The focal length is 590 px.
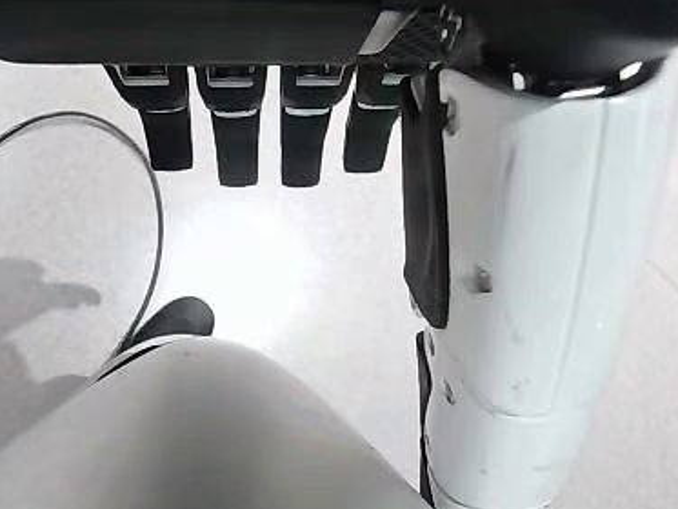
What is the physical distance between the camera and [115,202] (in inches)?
22.14

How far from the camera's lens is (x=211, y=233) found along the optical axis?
0.599 meters

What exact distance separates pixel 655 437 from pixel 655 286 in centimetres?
19.2

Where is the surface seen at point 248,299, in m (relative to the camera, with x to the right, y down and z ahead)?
(-0.096, 0.047, 0.611)

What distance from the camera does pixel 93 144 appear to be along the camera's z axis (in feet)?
1.826

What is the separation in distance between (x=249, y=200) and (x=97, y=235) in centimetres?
15.9

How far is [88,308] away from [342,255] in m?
0.272

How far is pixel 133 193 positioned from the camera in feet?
1.871

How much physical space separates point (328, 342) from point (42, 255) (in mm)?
304

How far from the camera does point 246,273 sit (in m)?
0.612

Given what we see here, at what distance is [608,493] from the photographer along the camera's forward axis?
0.765 meters

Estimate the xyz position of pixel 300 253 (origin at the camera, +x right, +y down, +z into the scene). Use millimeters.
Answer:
(-43, -1, 638)

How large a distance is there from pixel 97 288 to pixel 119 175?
0.113 metres

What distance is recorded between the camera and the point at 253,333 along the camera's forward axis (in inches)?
24.10

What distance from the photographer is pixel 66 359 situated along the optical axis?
21.18 inches

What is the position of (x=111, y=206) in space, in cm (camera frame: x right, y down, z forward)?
(-22.5, -4.7, 56.1)

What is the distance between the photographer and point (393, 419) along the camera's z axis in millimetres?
668
